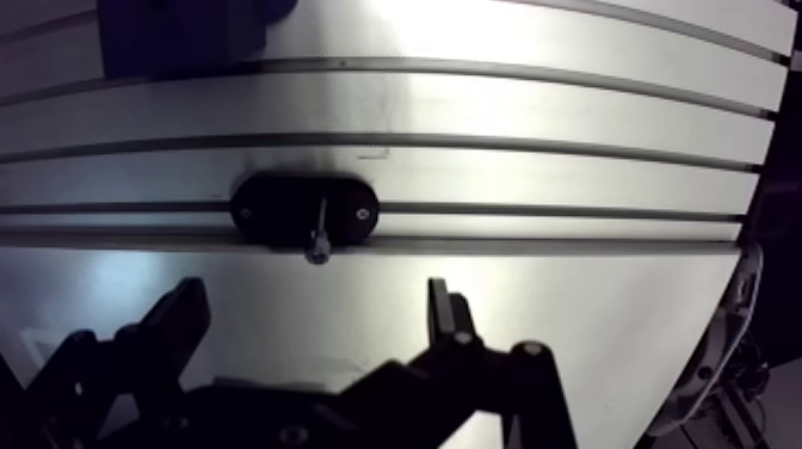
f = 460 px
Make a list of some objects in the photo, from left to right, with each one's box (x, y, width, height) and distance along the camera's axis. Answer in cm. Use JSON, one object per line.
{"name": "black oval mounting plate", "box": [229, 172, 151, 76], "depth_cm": 30.5}
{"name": "silver metal bolt", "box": [306, 198, 26, 67], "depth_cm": 27.5}
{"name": "silver metal bolt", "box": [523, 342, 20, 14], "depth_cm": 11.8}

